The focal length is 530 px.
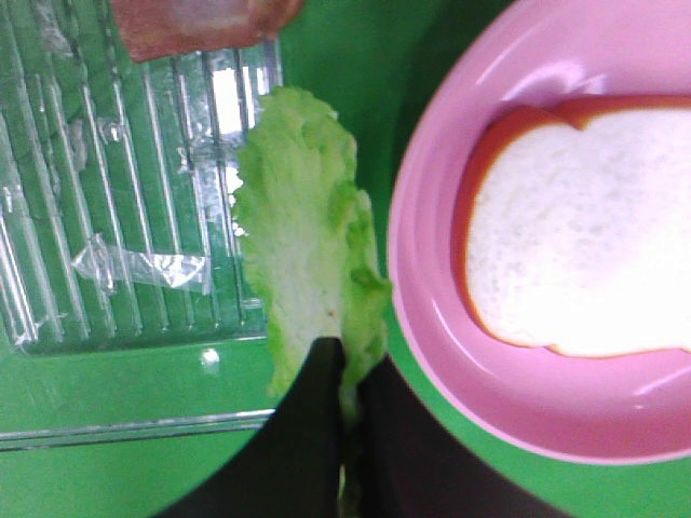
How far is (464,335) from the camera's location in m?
0.220

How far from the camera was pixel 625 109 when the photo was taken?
18.0 centimetres

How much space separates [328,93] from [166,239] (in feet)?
0.282

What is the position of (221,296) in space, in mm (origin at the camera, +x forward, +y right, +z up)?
(223, -51, -25)

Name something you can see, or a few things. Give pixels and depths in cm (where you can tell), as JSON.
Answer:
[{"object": "lettuce", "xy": [301, 236]}, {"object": "bacon strip", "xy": [204, 23], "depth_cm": 18.4}, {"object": "bread", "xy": [583, 226], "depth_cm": 19.4}, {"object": "plate", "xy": [432, 281], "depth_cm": 21.1}, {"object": "tray", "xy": [109, 193], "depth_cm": 20.6}]

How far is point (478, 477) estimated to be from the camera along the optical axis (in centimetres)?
6.7

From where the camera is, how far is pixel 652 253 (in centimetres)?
19.9

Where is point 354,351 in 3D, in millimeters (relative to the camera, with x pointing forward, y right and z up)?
(105, 2, -23)

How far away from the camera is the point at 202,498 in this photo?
0.063m

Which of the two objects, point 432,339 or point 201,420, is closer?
point 432,339

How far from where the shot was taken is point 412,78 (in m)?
0.196

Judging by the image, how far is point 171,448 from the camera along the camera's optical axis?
0.251 metres

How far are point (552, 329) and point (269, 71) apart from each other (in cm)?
14.5

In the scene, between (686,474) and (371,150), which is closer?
(371,150)

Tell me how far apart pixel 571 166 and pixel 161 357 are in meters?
0.183

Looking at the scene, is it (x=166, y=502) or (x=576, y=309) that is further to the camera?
(x=166, y=502)

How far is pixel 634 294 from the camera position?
0.203 metres

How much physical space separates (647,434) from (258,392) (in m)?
0.171
